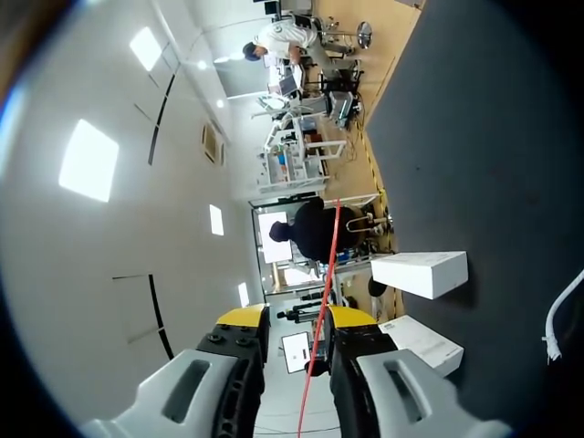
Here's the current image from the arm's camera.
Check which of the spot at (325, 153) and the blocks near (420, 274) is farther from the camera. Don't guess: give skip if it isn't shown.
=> the spot at (325, 153)
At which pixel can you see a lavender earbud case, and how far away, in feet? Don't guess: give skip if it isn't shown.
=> skip
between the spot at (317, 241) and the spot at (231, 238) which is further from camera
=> the spot at (231, 238)
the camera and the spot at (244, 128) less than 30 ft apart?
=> yes
